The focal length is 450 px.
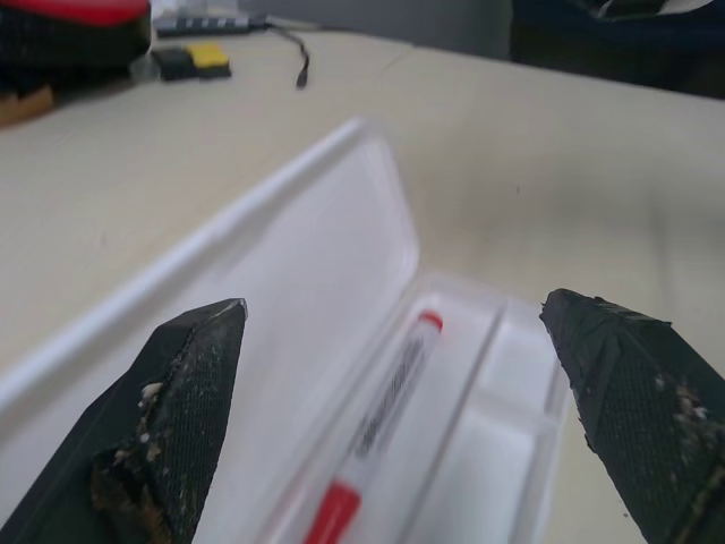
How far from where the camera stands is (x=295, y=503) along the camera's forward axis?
0.550 ft

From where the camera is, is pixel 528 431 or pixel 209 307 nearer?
pixel 209 307

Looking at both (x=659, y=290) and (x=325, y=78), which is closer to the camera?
(x=659, y=290)

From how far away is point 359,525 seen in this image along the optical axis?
0.164 m

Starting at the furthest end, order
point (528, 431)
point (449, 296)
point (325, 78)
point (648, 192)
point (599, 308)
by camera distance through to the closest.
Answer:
point (325, 78)
point (648, 192)
point (449, 296)
point (528, 431)
point (599, 308)

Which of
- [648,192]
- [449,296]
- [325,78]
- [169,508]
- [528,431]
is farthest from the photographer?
[325,78]

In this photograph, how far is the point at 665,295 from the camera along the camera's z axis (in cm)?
25.8

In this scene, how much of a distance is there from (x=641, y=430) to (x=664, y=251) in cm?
27.1

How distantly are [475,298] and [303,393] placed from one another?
0.115 m

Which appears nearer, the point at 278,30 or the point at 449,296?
the point at 449,296

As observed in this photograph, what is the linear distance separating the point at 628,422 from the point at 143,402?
7.5 centimetres

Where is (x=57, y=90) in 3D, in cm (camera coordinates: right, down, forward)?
(-28.6, -17.3, 41.3)

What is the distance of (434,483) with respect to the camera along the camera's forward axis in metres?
0.176

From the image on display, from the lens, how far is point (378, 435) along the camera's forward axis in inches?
7.45

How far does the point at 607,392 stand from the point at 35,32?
0.482 meters

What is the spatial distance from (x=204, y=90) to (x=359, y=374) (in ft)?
1.215

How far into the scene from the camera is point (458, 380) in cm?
21.2

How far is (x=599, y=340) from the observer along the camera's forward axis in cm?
8.2

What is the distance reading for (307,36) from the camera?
57.5cm

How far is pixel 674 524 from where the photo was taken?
63 mm

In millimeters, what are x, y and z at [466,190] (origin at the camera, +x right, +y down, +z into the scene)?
(76, -61, 327)

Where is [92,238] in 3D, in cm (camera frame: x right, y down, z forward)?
(-17.2, -2.3, 28.3)

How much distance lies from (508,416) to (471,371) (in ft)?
0.088
